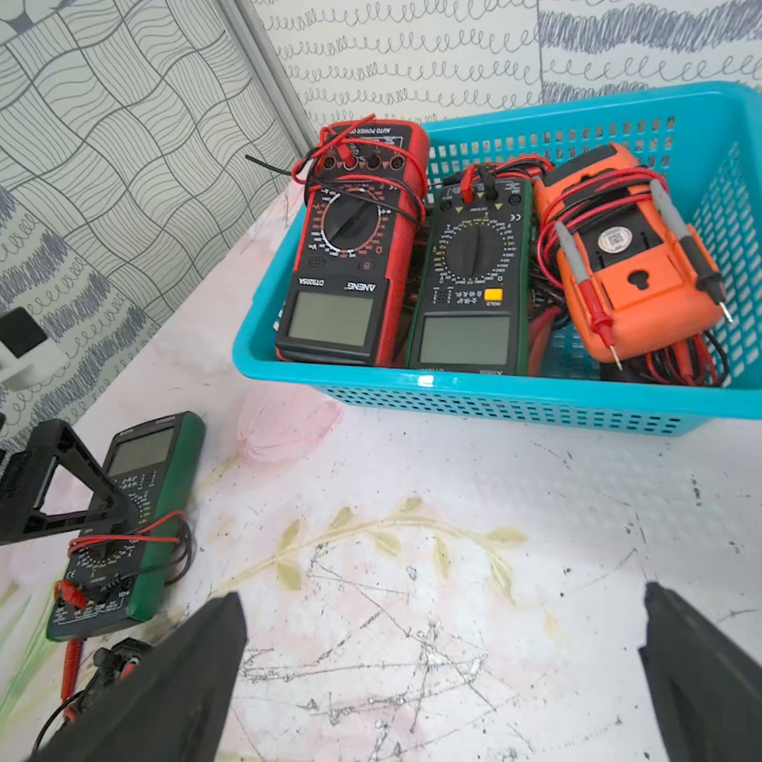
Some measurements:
How far away from the fingertips is the basket at pixel (491, 390) (mm)?
About 148 mm.
